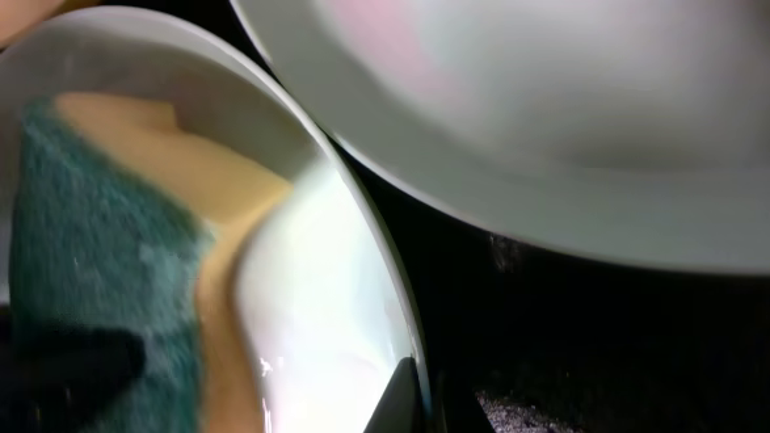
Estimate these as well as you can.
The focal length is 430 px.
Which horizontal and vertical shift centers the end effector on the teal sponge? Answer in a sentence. Depth aside, aligning with the teal sponge needs a move of 85 mm left and 20 mm up.
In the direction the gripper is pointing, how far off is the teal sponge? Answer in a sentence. Counting only the direction the gripper points, the teal sponge is ahead of the jaw tips by 33 mm.
